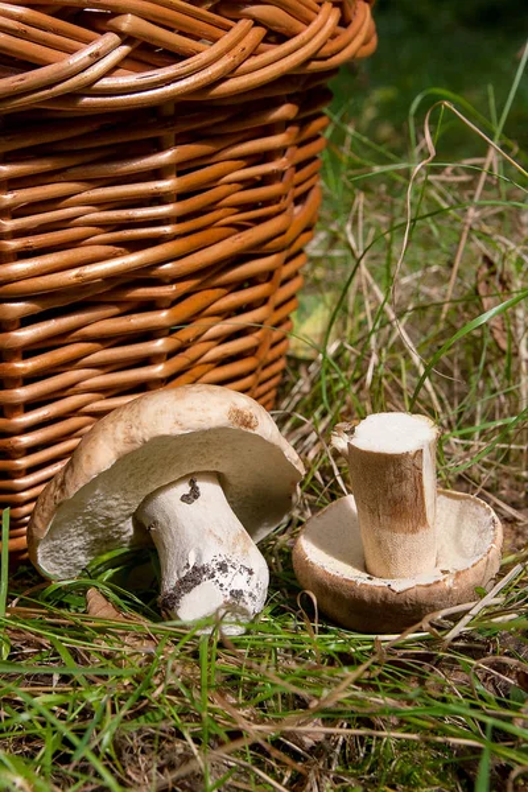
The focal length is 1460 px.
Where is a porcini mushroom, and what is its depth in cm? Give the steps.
Pixel: (173, 496)
Edges: (31, 520), (300, 478)
Size in the image = √((300 − 31)² + (520 − 478)²) = 272 px
Real size ≈ 12.3 cm
Distance = focal length × real size / size in the image = 1460 × 12.3 / 272 = 66.0 cm
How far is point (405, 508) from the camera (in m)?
0.637
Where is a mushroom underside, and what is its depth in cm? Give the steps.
Pixel: (155, 470)
Edges: (33, 541), (284, 457)
Size in the image = √((284 − 33)² + (541 − 457)²) = 265 px
Real size ≈ 12.1 cm
Distance = focal length × real size / size in the image = 1460 × 12.1 / 265 = 66.7 cm
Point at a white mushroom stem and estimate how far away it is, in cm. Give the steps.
Pixel: (203, 551)
Edges: (169, 485), (240, 621)
Size in the image = √((240 − 169)² + (621 − 485)²) = 153 px
Real size ≈ 6.9 cm
Distance = focal length × real size / size in the image = 1460 × 6.9 / 153 = 65.8 cm
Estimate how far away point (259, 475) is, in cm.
69.6
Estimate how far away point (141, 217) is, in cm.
65.3
